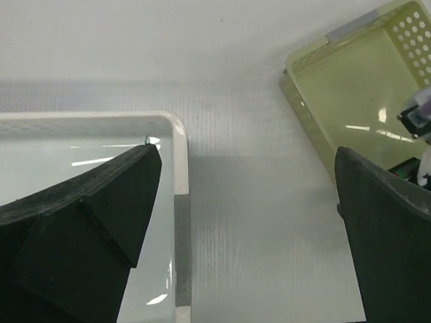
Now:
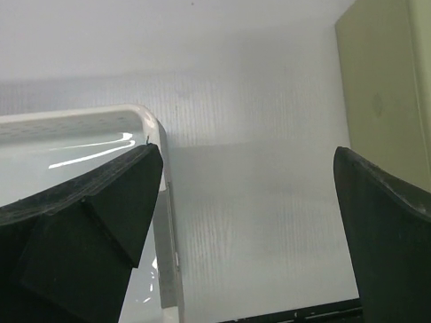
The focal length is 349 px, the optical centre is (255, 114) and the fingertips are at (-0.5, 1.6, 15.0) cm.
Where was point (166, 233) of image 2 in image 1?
[185, 236]
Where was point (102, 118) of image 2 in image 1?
[132, 121]
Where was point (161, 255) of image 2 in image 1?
[179, 255]
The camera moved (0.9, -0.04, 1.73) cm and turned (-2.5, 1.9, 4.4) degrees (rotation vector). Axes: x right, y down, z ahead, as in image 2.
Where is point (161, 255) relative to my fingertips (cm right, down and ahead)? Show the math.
Match in image 1: (179, 255)
Lens distortion: small
With the camera's turn undone = (179, 255) rotated by (2.5, -1.9, -4.4) degrees = (179, 244)
Shift in x = 179 − 161 = 18 px
Pixels from centre = 179 − 255 = -76 px
Depth = (focal length × move right − pixels from centre × move ahead) ÷ shift = (349 × 0.9 − (-76) × 1.73) ÷ 18 = (314.1 − (-131.48)) ÷ 18 = 445.58 ÷ 18 = 24.8 cm
Right of the camera = (x − centre x) × depth ÷ focal length = (161 − 255) × 24.8 ÷ 349 = -6.7 cm
Down from the camera = (y − centre y) × depth ÷ focal length = (255 − 114) × 24.8 ÷ 349 = 10.0 cm
From the fingertips = (right, down, depth) − fingertips = (-6.7, 10.0, 24.8) − (-0.5, 1.6, 15.0) = (-6.2, 8.4, 9.8) cm
Is that point where the fingertips would close? no
